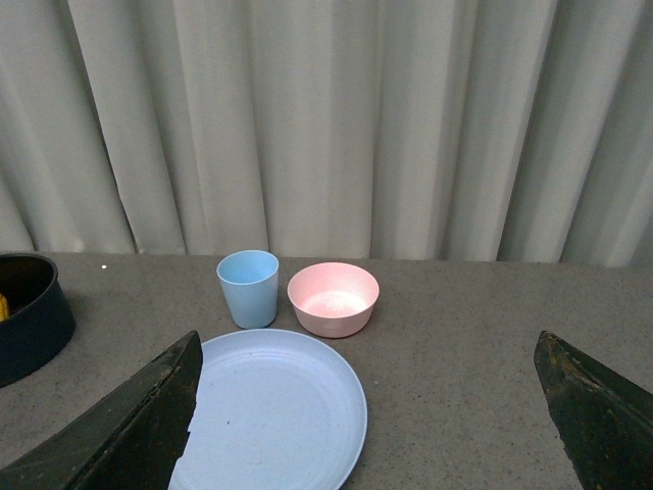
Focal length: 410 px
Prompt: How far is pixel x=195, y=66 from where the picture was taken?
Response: The camera is 20.5 inches from pixel x=195, y=66.

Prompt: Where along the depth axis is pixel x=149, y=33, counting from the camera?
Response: Roughly 21.2 inches.

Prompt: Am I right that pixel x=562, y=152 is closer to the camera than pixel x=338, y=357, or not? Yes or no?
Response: No.

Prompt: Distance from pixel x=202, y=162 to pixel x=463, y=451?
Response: About 19.5 inches apart.

